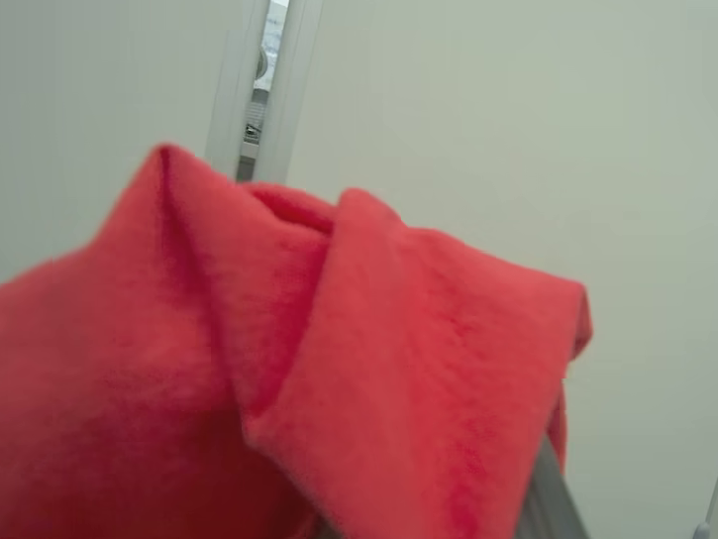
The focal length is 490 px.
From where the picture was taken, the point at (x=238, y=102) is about 55.8 cm away.
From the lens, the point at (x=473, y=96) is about 62.2 cm away.
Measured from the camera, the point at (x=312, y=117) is 57.7 cm away.
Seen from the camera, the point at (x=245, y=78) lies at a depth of 55.5 cm.
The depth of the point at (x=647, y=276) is 75.3 cm.
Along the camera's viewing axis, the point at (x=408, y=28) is 58.4 cm out.
